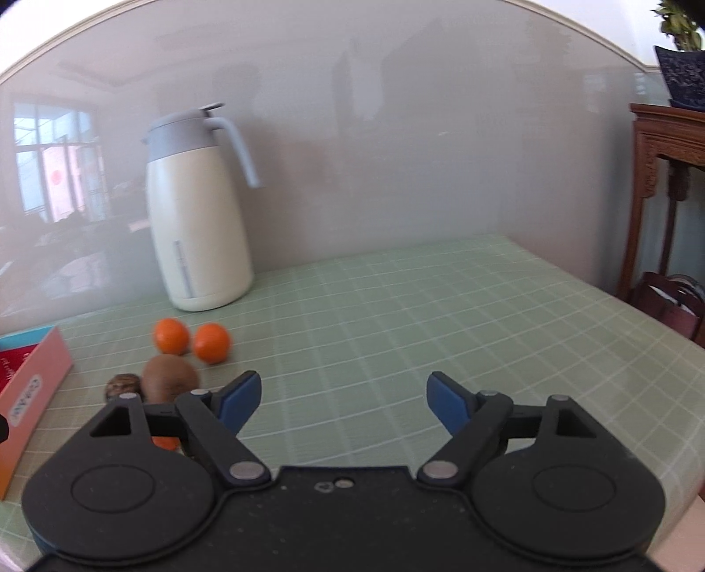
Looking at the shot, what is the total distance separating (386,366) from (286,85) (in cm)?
43.7

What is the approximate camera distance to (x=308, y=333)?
34.0 centimetres

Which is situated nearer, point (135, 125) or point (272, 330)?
point (272, 330)

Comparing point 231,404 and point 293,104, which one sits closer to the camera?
point 231,404

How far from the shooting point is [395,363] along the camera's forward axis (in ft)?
0.922

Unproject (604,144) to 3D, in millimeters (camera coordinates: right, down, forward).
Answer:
(678, -405, 585)

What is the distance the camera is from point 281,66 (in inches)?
16.17

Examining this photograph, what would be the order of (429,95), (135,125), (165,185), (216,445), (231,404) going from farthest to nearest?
(429,95)
(135,125)
(165,185)
(231,404)
(216,445)

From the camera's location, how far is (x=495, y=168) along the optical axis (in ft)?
1.810

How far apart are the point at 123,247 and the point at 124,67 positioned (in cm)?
31.6

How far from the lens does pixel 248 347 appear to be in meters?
0.327

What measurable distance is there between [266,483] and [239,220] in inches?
16.12

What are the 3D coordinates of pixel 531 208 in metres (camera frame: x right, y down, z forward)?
(0.395, -0.194, 0.602)

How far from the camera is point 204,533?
0.127 ft

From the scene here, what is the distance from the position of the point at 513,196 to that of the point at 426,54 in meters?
0.328

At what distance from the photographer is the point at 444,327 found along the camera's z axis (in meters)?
0.322

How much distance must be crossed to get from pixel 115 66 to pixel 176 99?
0.487 ft

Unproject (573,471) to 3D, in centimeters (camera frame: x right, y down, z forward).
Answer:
(4.7, 3.5, 4.8)

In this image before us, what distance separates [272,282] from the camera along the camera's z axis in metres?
0.472

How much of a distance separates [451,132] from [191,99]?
442 mm

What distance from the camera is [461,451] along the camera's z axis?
0.062 meters

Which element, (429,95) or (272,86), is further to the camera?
(429,95)

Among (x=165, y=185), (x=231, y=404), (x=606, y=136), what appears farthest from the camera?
(x=606, y=136)
